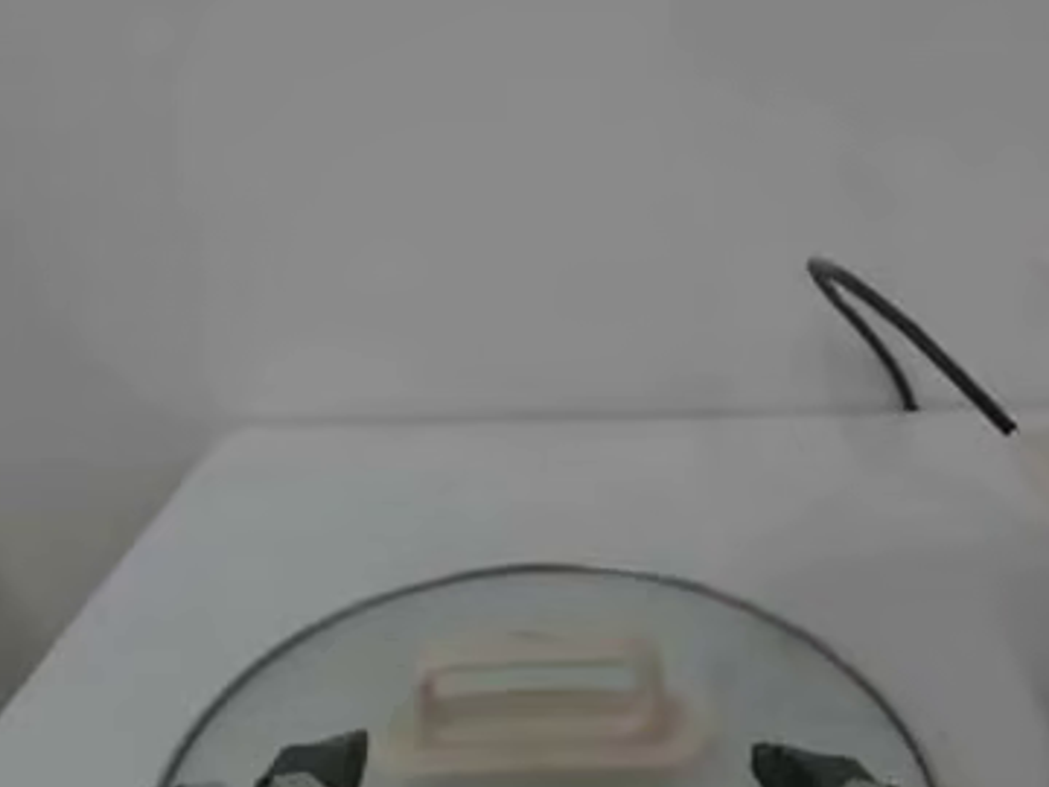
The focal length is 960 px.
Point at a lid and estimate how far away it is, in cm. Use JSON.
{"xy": [802, 709], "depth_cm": 37.1}
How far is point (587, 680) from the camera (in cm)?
30.3
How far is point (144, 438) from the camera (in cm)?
64.3
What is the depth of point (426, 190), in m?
0.56
